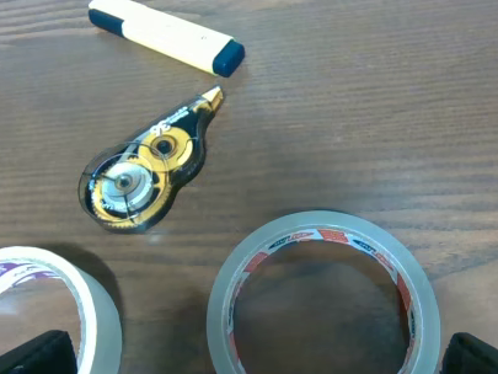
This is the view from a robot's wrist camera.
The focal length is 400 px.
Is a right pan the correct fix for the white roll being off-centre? no
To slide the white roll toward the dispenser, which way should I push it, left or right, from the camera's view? right
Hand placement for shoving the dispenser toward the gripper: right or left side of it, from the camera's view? left
